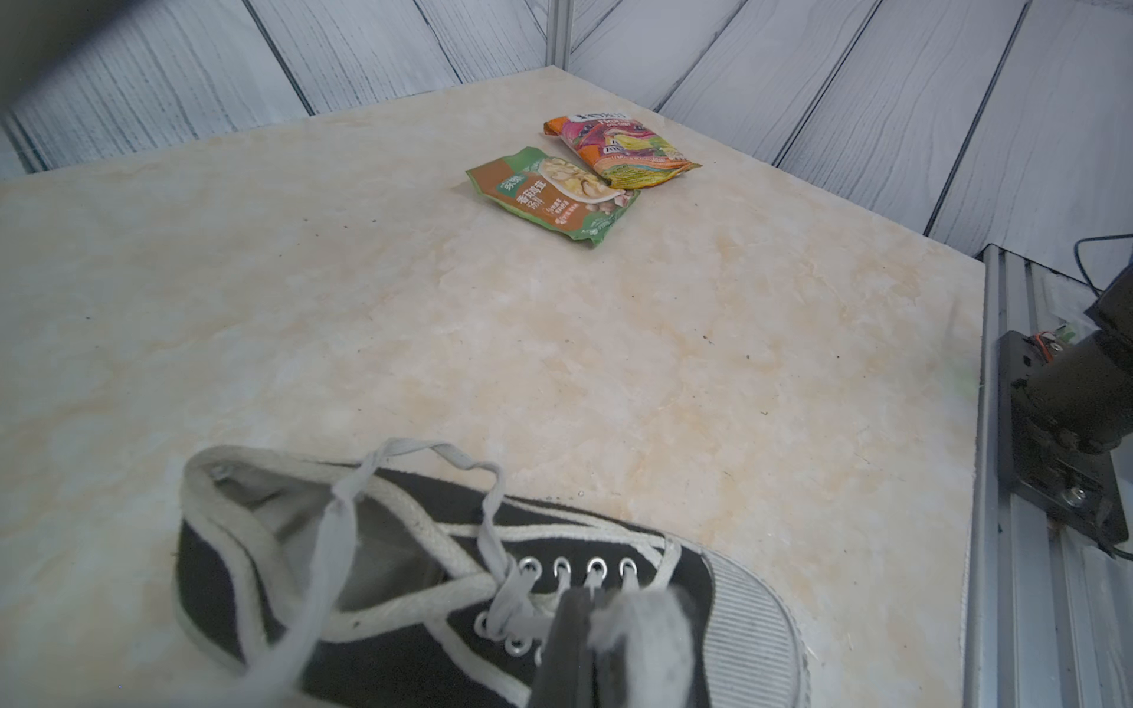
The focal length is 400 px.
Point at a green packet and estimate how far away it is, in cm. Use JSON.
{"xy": [552, 193], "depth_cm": 38.2}
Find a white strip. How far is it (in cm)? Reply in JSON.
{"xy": [462, 655], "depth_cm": 11.2}
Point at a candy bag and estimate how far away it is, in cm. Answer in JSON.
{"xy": [627, 153], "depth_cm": 43.1}
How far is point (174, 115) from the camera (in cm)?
37.4
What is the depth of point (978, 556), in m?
0.238
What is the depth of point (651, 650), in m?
0.069
